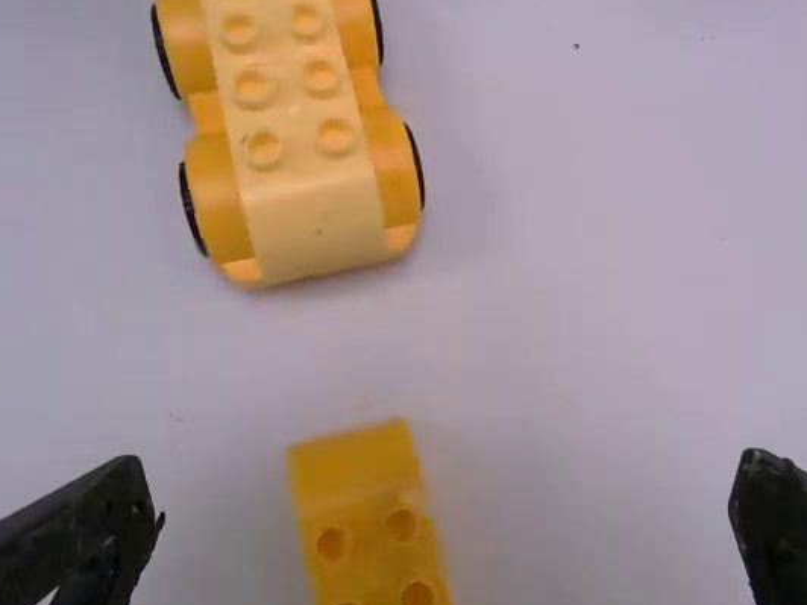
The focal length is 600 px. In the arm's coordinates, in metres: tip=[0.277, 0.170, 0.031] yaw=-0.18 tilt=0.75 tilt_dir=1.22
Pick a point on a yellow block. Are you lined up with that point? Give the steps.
Yellow block: at (369, 526)
Going straight down, the gripper lands at: (411, 472)
Gap right in the picture ≈ -0.010 m
Gap up in the picture ≈ -0.012 m
Picture right, in the arm's axes = (cos(yaw), sin(yaw)) = (cos(-0.18), sin(-0.18)) = (0.984, -0.179)
Picture up, in the arm's axes = (-sin(yaw), cos(yaw)) = (0.179, 0.984)
Move = gap right × picture right + gap up × picture up = -0.010 × (0.984, -0.179) + (-0.012) × (0.179, 0.984) = (-0.012, -0.010) m
Target = tip + move = (0.277, 0.170) + (-0.012, -0.010) = (0.265, 0.160) m
Distance to move = √((-0.012)² + (-0.010)²) = 0.016 m
Lined up (within 0.02 m)? 0.016 < 0.02, so yes
